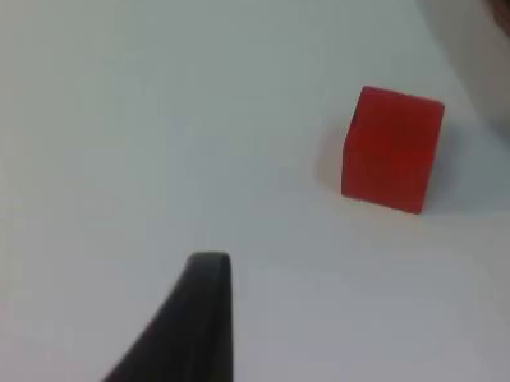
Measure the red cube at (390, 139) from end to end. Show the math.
Real size ≈ 6.6 cm
Edge pixels: (377, 202), (401, 94)
Size in the image = sqrt((401 - 377)^2 + (202 - 94)^2) = 111 px
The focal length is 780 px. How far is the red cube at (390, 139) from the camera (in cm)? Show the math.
Distance from the camera = focal length * real size / size in the image = 780 * 6.6 / 111 = 46.4 cm
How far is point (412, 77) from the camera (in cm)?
53.4
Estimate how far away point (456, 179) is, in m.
0.478
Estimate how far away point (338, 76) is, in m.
0.539
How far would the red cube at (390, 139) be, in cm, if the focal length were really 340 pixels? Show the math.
Distance from the camera = focal length * real size / size in the image = 340 * 6.6 / 111 = 20.2 cm
